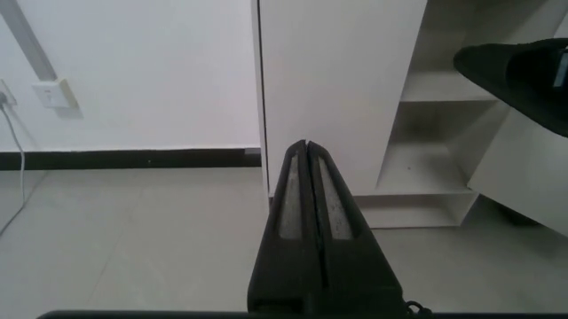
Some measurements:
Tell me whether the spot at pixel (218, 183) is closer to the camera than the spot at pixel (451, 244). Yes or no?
no

